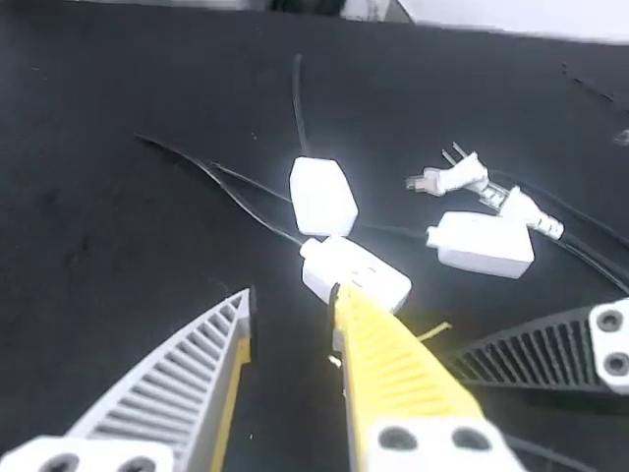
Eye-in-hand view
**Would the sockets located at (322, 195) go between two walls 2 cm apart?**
no

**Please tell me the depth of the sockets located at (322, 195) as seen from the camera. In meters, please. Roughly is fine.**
Close to 0.24 m.

